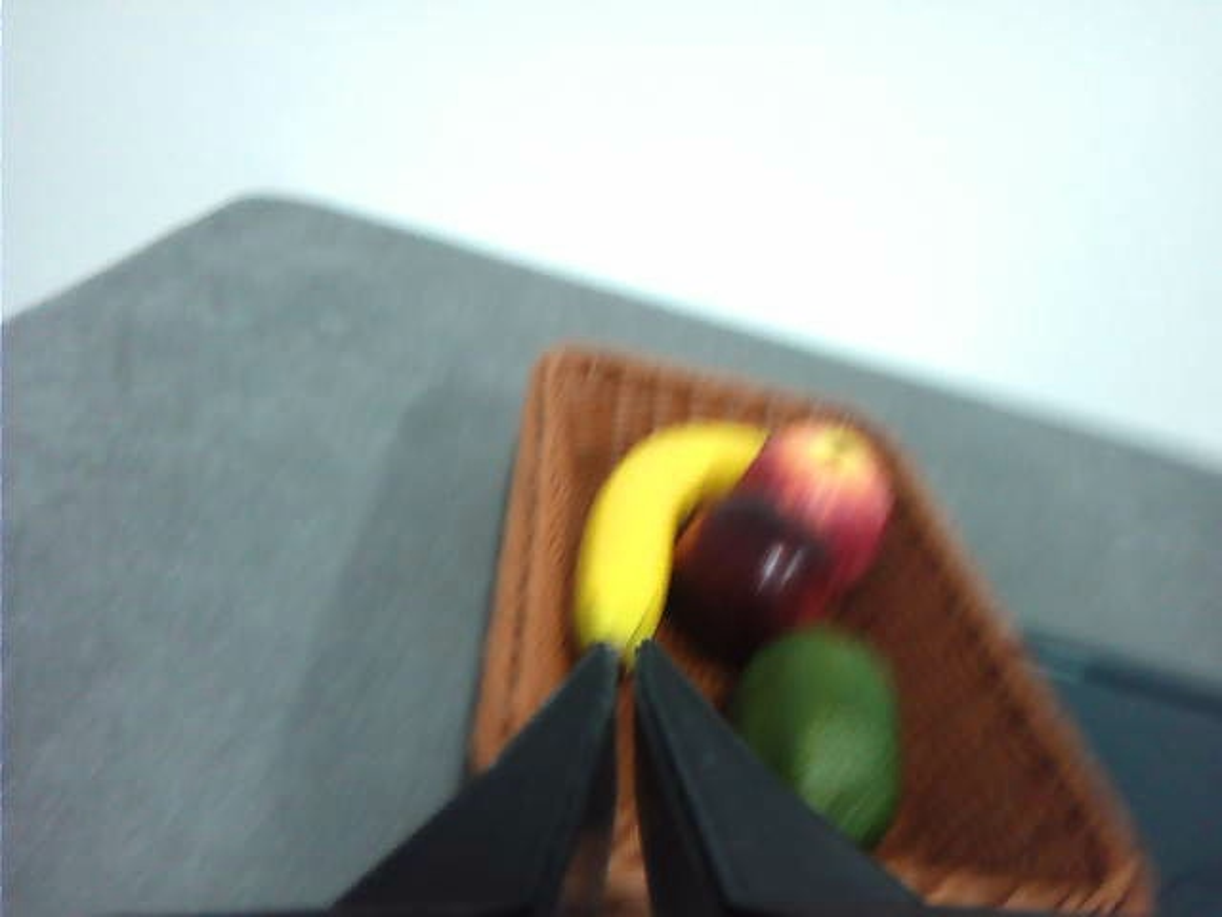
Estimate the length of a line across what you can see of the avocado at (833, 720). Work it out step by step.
True size: about 5.8 cm
Edge pixels: (761, 652), (897, 780)
Size in pixels = sqrt((897 - 761)^2 + (780 - 652)^2) = 187 px
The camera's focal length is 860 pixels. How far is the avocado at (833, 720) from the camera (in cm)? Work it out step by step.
Depth = focal length * true size / size in pixels = 860 * 5.8 / 187 = 26.7 cm
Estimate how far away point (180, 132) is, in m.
0.682
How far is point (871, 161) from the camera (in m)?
0.693
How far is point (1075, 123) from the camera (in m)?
0.674
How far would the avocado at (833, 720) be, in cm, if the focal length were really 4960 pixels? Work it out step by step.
Depth = focal length * true size / size in pixels = 4960 * 5.8 / 187 = 153.8 cm
